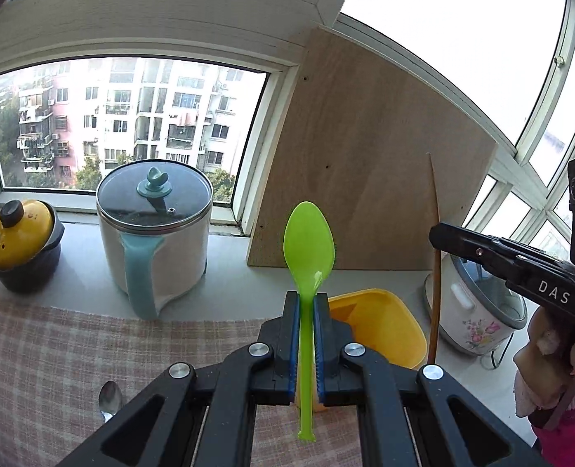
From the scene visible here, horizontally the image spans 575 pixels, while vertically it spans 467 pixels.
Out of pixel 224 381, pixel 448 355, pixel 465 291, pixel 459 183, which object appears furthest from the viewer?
pixel 459 183

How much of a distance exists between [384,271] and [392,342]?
305 mm

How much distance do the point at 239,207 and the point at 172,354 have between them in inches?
12.14

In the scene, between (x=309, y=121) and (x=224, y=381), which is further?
(x=309, y=121)

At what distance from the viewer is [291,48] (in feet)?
0.969

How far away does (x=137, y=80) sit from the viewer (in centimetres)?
32.1

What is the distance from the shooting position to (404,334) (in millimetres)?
277

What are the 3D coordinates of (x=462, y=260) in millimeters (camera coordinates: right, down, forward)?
(366, 56, 441)

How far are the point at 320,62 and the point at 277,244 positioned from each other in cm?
30.7

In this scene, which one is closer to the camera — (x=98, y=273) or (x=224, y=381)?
(x=224, y=381)

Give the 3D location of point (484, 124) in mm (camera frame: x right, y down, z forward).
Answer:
(563, -321, 520)

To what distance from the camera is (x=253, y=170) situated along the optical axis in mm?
453

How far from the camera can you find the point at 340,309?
11.47 inches

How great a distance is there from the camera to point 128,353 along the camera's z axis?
26.0cm

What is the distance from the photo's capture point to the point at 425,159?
1.412 feet

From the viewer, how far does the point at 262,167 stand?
42.9cm

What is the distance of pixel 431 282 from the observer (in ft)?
1.654

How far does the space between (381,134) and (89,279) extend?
535 mm

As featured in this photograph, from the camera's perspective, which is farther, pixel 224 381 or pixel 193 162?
pixel 193 162

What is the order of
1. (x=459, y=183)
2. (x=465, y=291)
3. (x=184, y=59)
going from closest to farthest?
(x=184, y=59), (x=465, y=291), (x=459, y=183)

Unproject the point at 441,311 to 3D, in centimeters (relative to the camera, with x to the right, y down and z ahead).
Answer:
(31.5, 16.2, 43.9)

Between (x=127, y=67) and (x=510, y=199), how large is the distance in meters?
1.481

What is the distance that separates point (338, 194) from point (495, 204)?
794 millimetres
